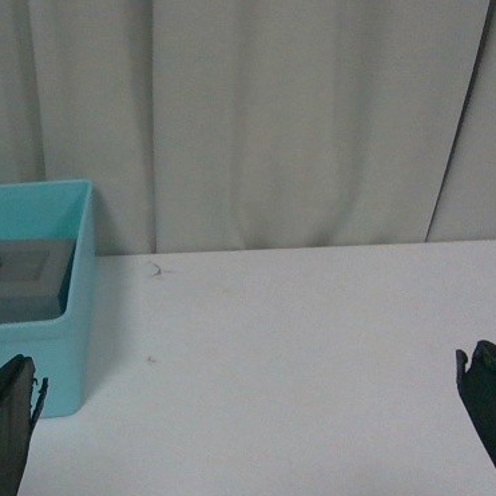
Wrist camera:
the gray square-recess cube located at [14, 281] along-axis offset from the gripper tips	30.2 cm
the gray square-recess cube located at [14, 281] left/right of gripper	left
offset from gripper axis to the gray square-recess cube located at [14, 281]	left 15.7 cm, down 19.0 cm
